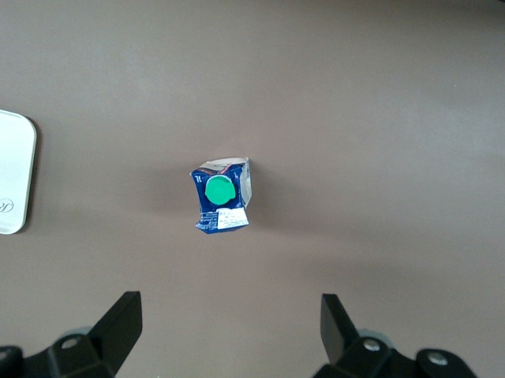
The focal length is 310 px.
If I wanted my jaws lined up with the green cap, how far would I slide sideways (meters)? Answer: 0.03 to the left
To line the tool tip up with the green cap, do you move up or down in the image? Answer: up
